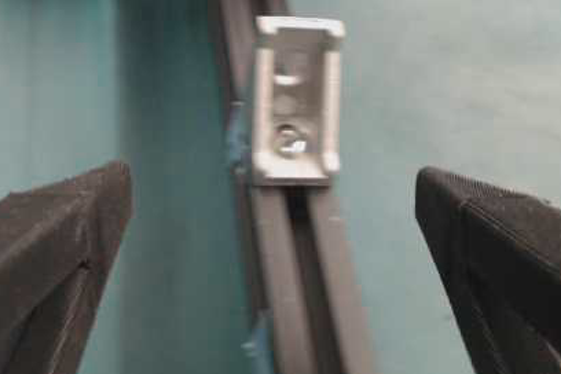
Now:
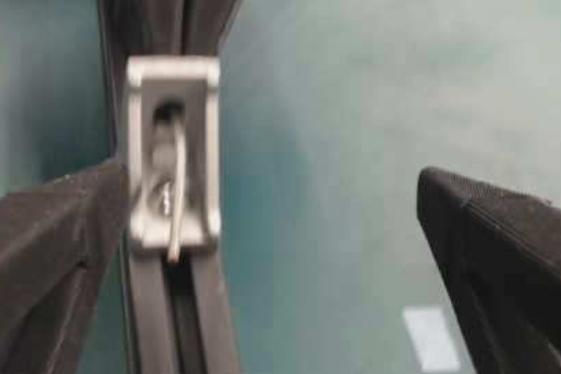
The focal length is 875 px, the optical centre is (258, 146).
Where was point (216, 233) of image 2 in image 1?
[334, 170]
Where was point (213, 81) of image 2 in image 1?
[336, 37]
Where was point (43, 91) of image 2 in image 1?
[153, 59]
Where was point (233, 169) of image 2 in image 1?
hidden
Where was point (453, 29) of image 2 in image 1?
[528, 20]
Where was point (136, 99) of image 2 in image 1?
[265, 47]
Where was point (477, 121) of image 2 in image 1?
[554, 102]
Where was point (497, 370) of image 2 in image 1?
on the gripper
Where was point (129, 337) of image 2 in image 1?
[254, 259]
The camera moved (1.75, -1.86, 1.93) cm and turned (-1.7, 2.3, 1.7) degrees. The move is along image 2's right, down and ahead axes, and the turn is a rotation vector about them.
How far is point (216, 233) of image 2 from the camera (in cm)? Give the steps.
Same point in image 1: (334, 170)
Lens distortion: small
Without the rotation = (334, 170) rotated by (1.7, -2.3, -1.7) degrees = (299, 142)
Shift in y = 142 - 233 = -91 px
Pixels from centre = 142 - 146 = -4 px
Depth = (focal length * move down - pixels from centre * move ahead) / shift = (875 * (-1.86) - (-4) * 1.93) / (-91) = (-1627.5 - (-7.72)) / (-91) = -1619.78 / (-91) = 17.8 cm
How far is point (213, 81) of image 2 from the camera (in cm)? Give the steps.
Same point in image 1: (336, 37)
Lens distortion: small
Without the rotation = (336, 37) rotated by (1.7, -2.3, -1.7) degrees = (297, 9)
Shift in x = 297 - 213 = 84 px
Pixels from centre = 297 - 258 = 39 px
Depth = (focal length * move right - pixels from centre * move ahead) / shift = (875 * 1.75 - 39 * 1.93) / 84 = (1531.25 - 75.27) / 84 = 1455.98 / 84 = 17.3 cm
